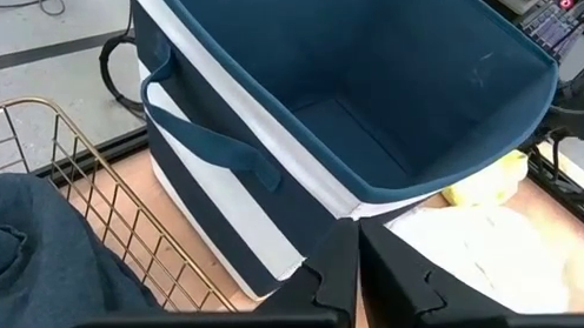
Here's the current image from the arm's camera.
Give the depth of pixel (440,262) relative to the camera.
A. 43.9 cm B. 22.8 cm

A.

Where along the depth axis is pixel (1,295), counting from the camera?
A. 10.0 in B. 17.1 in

A.

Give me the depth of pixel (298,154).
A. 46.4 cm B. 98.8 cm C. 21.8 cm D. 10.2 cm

C.

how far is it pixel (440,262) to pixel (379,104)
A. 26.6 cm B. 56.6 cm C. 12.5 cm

A.

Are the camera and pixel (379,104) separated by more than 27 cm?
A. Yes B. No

A.

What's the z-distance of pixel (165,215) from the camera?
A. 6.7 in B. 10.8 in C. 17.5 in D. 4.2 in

C.

